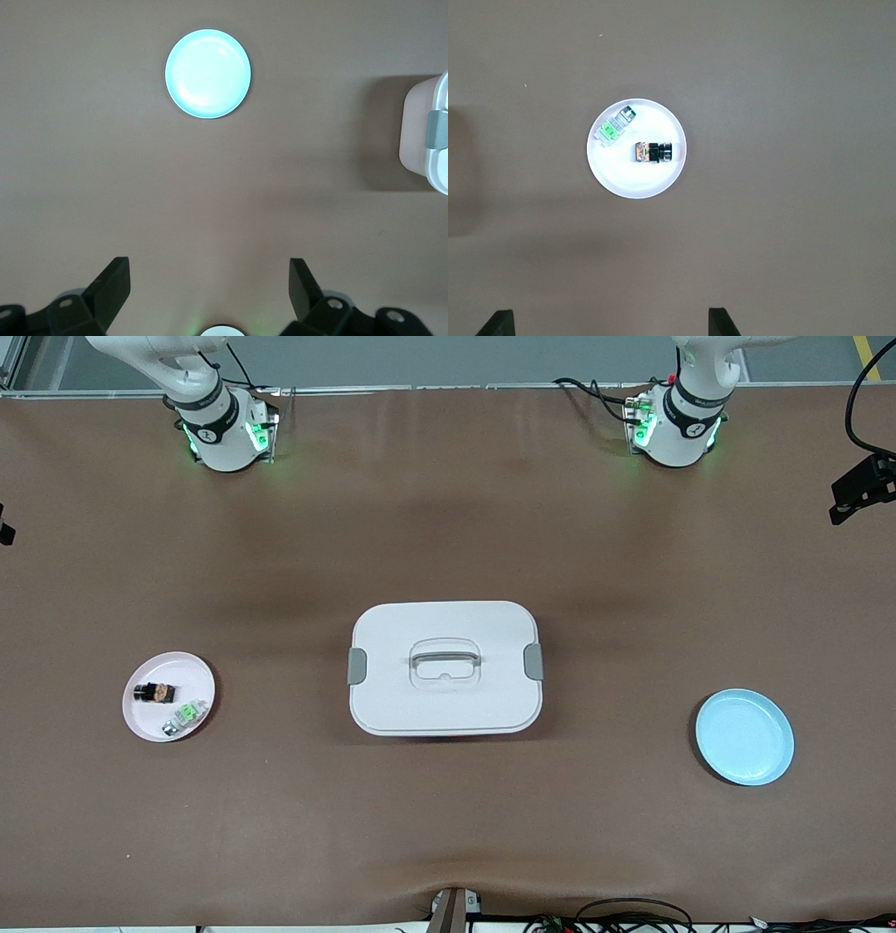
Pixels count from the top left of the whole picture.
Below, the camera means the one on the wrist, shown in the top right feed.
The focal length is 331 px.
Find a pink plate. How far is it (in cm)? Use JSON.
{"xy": [631, 181], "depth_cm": 63.3}
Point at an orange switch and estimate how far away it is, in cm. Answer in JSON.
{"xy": [654, 151], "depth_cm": 61.2}
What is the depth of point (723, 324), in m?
0.130
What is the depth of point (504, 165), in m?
0.636
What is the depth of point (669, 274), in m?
0.661
